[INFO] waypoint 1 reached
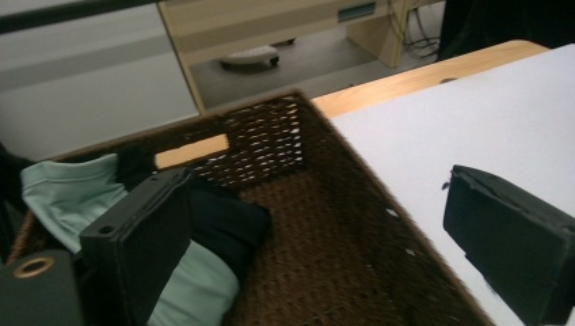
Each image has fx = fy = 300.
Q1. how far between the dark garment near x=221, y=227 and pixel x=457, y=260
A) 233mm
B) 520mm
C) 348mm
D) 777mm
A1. A) 233mm

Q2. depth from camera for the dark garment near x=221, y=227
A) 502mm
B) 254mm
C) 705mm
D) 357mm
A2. B) 254mm

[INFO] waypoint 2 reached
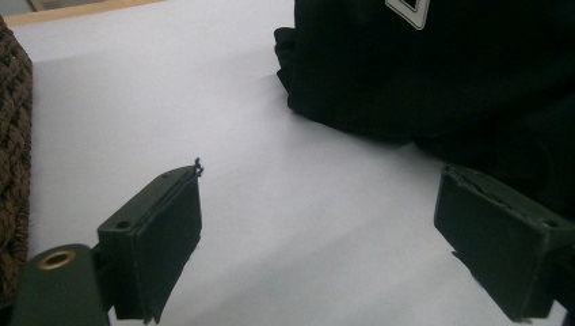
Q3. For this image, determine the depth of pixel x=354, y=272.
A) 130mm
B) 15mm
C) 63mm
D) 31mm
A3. A) 130mm

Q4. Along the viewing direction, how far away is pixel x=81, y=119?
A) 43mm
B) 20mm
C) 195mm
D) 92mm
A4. C) 195mm

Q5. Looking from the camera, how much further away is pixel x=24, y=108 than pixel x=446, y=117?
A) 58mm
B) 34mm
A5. B) 34mm

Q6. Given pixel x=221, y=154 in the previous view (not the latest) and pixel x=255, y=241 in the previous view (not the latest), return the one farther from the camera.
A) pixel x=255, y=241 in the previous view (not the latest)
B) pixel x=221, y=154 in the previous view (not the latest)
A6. B) pixel x=221, y=154 in the previous view (not the latest)

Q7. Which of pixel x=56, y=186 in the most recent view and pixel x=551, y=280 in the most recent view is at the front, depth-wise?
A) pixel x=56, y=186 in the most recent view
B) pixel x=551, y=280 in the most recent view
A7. B) pixel x=551, y=280 in the most recent view

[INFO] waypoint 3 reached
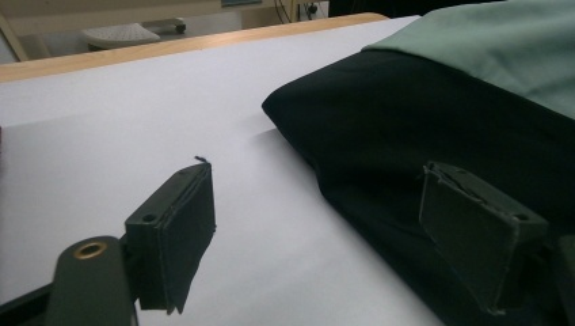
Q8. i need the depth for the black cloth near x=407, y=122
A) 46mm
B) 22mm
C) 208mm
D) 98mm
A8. C) 208mm

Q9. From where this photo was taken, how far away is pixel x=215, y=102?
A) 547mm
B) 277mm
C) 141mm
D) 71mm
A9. B) 277mm

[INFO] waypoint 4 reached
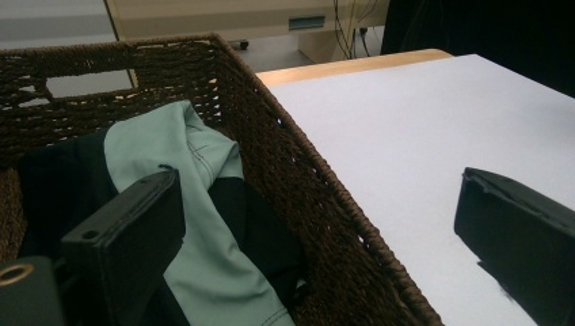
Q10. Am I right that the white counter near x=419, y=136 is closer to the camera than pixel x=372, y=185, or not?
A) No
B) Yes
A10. A) No

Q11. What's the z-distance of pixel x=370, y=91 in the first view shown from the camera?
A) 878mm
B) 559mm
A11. B) 559mm

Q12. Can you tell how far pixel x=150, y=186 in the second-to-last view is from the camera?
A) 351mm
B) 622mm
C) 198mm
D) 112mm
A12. C) 198mm

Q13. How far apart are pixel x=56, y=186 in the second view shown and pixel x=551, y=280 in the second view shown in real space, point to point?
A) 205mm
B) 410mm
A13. A) 205mm

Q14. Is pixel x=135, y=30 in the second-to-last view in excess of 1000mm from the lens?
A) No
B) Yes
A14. B) Yes

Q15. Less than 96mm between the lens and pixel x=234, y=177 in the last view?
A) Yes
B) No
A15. B) No

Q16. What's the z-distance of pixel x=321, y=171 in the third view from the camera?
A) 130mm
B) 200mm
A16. B) 200mm

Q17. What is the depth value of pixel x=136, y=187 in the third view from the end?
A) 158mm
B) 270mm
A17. A) 158mm

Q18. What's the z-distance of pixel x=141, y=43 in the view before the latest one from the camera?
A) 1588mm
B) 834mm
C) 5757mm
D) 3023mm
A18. A) 1588mm

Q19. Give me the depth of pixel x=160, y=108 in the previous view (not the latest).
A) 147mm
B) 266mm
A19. B) 266mm

